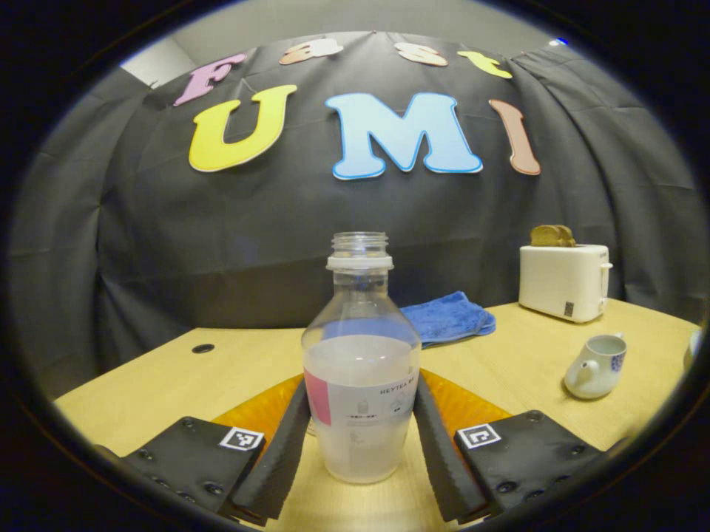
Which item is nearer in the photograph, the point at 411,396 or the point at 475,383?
the point at 411,396

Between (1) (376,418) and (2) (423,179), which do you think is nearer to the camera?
(1) (376,418)

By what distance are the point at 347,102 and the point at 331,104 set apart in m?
0.048

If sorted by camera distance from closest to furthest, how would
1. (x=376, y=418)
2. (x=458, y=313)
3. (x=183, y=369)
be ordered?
(x=376, y=418)
(x=183, y=369)
(x=458, y=313)

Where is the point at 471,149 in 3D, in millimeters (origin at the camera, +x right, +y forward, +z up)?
(323, 527, 369)

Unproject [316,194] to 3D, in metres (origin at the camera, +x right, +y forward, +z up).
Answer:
(-0.095, 0.551, 0.199)

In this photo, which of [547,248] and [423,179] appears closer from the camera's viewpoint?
[547,248]

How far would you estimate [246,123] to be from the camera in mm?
545

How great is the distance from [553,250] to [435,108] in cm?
54.2

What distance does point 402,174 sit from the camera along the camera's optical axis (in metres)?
0.541

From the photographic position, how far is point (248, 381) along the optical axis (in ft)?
1.055

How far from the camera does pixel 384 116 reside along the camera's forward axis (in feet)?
1.730

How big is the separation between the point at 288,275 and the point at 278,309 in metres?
0.108

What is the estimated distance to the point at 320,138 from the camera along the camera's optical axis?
54.0 centimetres

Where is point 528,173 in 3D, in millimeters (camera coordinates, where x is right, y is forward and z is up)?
(524, 521, 322)

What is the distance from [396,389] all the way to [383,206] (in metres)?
0.509

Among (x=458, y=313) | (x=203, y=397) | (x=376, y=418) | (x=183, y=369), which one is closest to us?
(x=376, y=418)

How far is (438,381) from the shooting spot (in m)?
0.116

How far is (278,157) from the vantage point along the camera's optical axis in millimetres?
548

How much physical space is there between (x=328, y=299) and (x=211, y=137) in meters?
0.687

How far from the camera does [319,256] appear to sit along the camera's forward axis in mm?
560

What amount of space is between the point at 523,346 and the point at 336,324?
1.294ft

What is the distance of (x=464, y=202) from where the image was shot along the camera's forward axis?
0.540 m
